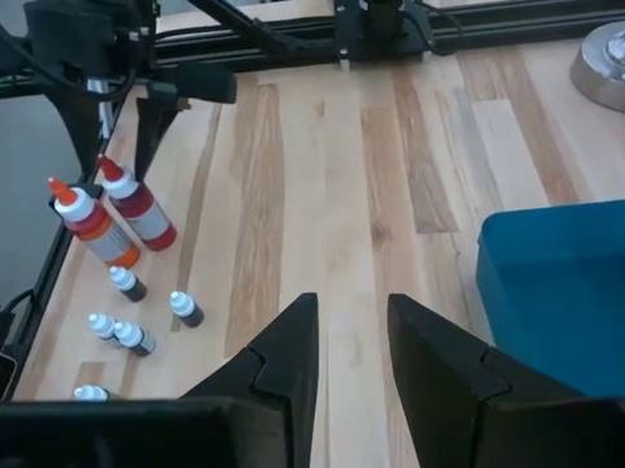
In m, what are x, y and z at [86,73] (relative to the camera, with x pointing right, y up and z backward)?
(-0.164, 0.117, -0.305)

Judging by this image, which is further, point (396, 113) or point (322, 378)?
point (396, 113)

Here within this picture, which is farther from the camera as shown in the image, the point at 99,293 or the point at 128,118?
the point at 128,118

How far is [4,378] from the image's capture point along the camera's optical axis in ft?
1.16

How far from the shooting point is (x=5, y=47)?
300mm

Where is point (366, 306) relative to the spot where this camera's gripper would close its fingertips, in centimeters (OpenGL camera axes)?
(3.7, -4.4, -26.3)

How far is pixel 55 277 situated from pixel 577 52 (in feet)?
2.19

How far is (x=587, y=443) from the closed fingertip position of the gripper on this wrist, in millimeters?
71

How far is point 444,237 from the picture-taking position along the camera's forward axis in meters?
0.40

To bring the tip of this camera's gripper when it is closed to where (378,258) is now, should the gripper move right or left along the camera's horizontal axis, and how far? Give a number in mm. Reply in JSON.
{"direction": "right", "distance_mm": 51}

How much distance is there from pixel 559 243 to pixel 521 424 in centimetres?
35.8

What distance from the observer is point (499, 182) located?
0.43m

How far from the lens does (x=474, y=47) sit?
0.56 metres

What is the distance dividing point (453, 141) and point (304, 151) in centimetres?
16.8

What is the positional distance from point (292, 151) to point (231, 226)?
0.12m

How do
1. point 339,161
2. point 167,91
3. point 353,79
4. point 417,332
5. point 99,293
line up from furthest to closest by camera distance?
point 353,79
point 339,161
point 99,293
point 167,91
point 417,332

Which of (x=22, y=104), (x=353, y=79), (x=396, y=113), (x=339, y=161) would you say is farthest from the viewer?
(x=22, y=104)

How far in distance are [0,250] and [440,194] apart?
1717 millimetres

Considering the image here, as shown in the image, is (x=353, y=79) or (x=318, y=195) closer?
(x=318, y=195)

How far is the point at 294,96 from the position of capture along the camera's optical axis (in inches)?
21.49

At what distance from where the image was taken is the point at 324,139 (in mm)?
495

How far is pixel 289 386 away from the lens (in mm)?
62

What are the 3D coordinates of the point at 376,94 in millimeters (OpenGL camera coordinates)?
(81, 175, -530)

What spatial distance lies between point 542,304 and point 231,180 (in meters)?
0.33

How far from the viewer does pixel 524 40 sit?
0.55 m

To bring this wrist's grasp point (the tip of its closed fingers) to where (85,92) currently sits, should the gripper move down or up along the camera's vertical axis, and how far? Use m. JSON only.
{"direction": "up", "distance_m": 0.126}

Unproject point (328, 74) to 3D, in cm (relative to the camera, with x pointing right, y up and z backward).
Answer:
(2.2, 21.3, -56.4)
